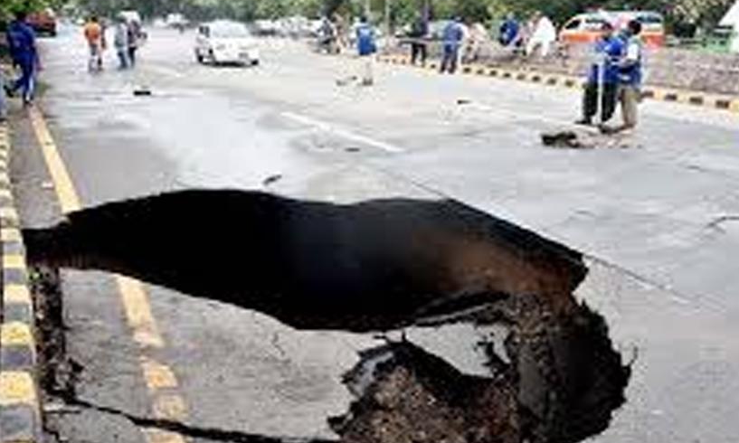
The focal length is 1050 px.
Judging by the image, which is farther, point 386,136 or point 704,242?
point 386,136

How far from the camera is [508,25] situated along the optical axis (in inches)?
1323

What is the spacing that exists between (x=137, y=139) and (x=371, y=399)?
28.7 ft

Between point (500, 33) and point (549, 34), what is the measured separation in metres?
4.96

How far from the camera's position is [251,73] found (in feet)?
88.5

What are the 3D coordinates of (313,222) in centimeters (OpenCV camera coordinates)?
(-47, 1, 880)

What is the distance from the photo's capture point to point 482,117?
52.7 feet

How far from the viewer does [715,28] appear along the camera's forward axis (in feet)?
133

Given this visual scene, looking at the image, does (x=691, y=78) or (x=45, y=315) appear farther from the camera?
(x=691, y=78)

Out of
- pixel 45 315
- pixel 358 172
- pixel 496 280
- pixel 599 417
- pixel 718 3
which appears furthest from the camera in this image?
pixel 718 3

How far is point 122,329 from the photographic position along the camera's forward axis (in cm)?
571

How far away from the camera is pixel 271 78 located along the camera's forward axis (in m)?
25.1

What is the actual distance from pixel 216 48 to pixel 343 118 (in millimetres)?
16125

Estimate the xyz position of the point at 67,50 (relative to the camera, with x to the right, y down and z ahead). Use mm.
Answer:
(-11110, -6305, 38882)

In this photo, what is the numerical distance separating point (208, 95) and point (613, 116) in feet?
25.1

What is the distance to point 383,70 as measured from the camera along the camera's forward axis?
30.3m

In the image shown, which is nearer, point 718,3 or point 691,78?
point 691,78

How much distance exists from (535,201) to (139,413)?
551 centimetres

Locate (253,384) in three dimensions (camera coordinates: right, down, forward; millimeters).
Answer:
(-555, 783, 5037)

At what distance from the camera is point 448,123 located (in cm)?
1518

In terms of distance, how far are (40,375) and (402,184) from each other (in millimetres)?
5606

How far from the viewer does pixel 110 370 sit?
16.7 feet

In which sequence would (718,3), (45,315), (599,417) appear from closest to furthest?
1. (599,417)
2. (45,315)
3. (718,3)
